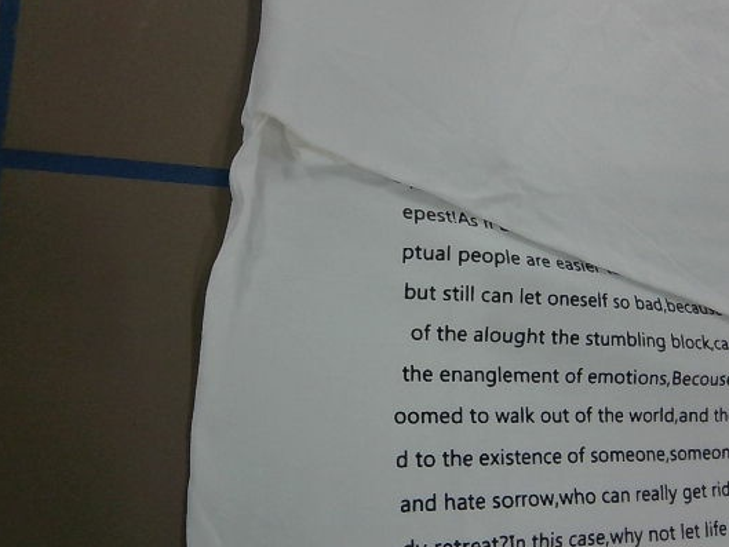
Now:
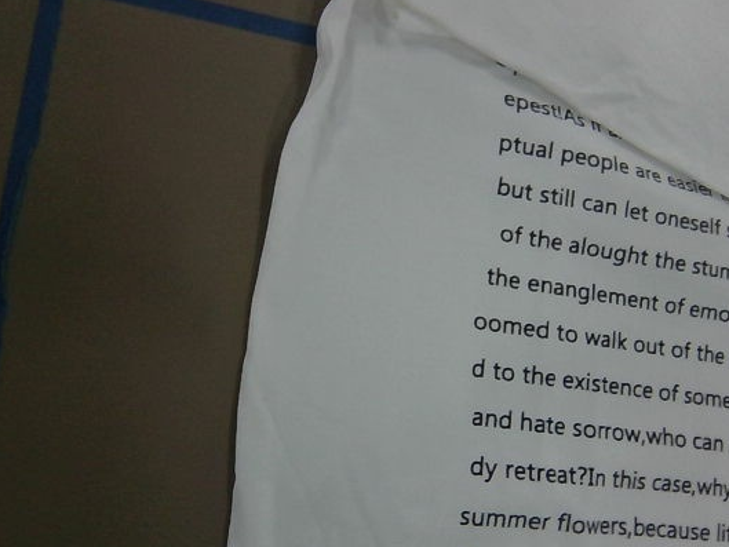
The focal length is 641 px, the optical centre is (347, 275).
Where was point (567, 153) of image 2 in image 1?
[463, 253]
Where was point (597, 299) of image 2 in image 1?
[503, 380]
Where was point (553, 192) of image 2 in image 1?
[454, 290]
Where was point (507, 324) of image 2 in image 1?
[425, 415]
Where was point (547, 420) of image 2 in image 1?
[469, 498]
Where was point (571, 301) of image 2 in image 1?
[480, 385]
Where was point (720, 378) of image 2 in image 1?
[621, 435]
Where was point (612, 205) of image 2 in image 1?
[508, 295]
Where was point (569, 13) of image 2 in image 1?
[454, 128]
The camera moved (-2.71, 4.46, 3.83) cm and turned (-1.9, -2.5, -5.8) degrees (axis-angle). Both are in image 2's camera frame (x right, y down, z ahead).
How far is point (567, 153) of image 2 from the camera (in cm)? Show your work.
Same point in image 1: (463, 253)
Lens distortion: small
Corrected for the turn = (463, 253) rotated by (1.9, 2.5, 5.8) degrees = (495, 245)
Disparity in y = 245 - 153 = 92 px
Pixels from centre = 245 - 275 = -30 px
Depth = (focal length × move down - pixels from centre × move ahead) / disparity = (641 × 4.46 - (-30) × 3.83) / 92 = (2858.86 - (-114.9)) / 92 = 2973.76 / 92 = 32.3 cm
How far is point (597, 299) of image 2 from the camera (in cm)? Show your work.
Same point in image 1: (503, 380)
Lens distortion: small
Corrected for the turn = (503, 380) rotated by (1.9, 2.5, 5.8) degrees = (522, 376)
Disparity in y = 376 - 299 = 77 px
Pixels from centre = 376 - 275 = 101 px
Depth = (focal length × move down - pixels from centre × move ahead) / disparity = (641 × 4.46 - 101 × 3.83) / 77 = (2858.86 - 386.83) / 77 = 2472.03 / 77 = 32.1 cm
